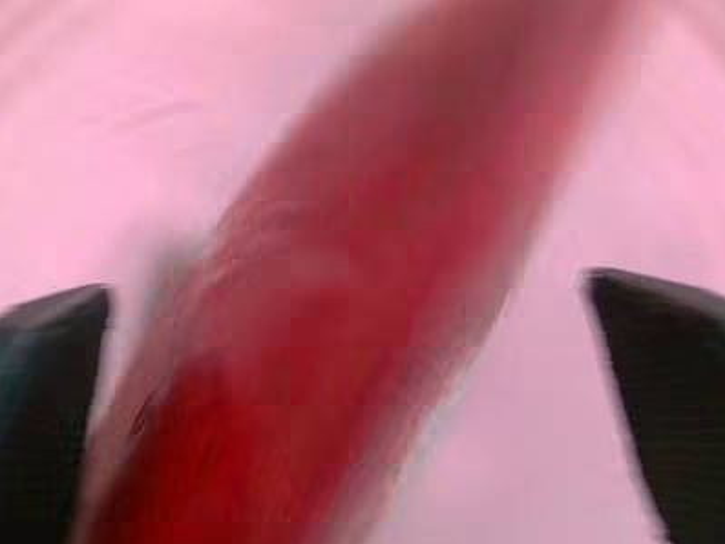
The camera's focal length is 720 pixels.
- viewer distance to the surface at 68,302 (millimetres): 85
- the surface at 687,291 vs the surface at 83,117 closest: surface at 687,291
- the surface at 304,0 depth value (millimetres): 148
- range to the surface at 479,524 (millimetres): 126
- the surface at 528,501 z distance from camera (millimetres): 128
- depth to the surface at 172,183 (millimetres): 134
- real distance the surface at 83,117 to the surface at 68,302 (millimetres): 59
